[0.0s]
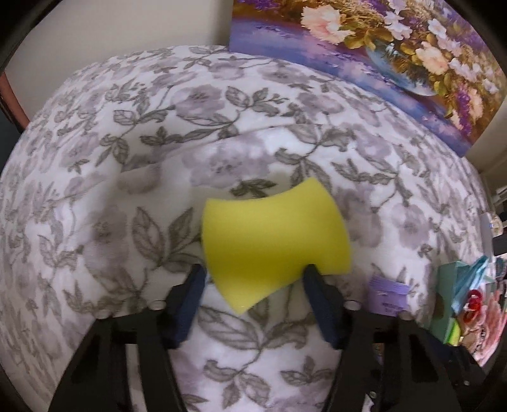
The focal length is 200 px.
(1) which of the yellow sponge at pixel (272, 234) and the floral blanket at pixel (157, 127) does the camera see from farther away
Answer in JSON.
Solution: {"answer": "floral blanket"}
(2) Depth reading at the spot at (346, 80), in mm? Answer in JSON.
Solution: {"answer_mm": 247}
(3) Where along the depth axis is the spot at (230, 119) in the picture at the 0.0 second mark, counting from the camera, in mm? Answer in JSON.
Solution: {"answer_mm": 185}
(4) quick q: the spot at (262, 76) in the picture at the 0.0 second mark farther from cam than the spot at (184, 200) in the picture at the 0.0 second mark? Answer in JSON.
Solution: {"answer": true}
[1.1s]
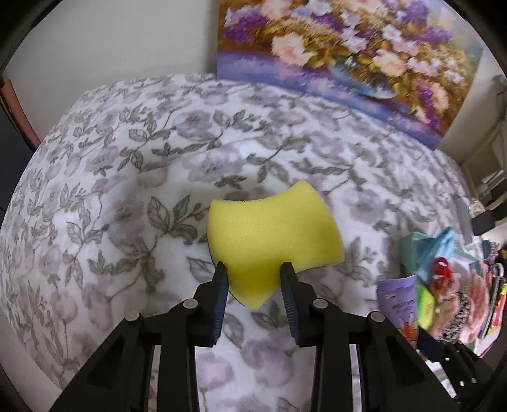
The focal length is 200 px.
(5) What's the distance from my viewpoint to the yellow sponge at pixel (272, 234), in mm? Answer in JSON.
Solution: {"answer_mm": 132}
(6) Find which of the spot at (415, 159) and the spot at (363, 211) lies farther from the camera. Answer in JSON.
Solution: {"answer": "spot at (415, 159)"}
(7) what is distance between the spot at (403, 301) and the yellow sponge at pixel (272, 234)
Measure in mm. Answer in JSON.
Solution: {"answer_mm": 124}
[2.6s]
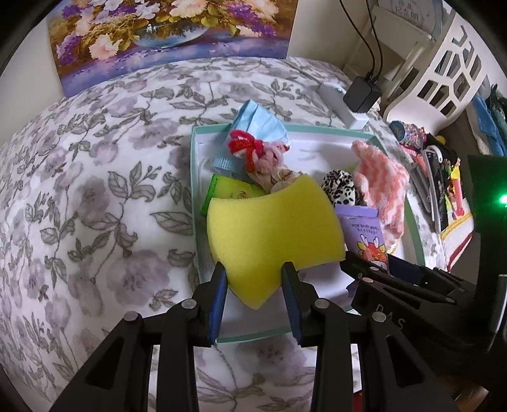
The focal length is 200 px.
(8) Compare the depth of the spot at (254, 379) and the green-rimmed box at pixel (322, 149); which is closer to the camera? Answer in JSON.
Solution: {"answer": "spot at (254, 379)"}
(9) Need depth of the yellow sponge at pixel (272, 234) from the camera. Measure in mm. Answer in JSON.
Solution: {"answer_mm": 131}
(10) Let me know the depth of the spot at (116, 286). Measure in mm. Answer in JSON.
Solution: {"answer_mm": 159}
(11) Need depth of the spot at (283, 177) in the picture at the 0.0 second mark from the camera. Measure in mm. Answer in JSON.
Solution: {"answer_mm": 168}
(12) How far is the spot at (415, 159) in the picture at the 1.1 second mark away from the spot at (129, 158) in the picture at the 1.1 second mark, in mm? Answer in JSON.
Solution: {"answer_mm": 535}
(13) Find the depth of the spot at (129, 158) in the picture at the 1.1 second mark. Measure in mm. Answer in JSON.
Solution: {"answer_mm": 241}
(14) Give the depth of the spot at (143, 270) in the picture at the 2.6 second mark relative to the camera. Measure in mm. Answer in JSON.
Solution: {"answer_mm": 172}
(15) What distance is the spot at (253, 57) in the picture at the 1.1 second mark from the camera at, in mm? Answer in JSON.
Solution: {"answer_mm": 290}
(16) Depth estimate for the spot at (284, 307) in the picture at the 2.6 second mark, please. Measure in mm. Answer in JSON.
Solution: {"answer_mm": 179}
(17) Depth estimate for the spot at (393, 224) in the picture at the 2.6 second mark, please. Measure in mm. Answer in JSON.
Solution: {"answer_mm": 184}
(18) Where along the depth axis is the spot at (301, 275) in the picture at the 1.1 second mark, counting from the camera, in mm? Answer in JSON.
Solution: {"answer_mm": 194}
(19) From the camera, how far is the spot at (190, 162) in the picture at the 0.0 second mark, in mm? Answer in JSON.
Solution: {"answer_mm": 152}
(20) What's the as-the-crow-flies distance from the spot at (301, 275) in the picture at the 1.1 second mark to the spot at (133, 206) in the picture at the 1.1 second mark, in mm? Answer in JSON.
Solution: {"answer_mm": 214}
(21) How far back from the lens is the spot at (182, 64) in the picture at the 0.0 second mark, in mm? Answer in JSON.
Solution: {"answer_mm": 225}
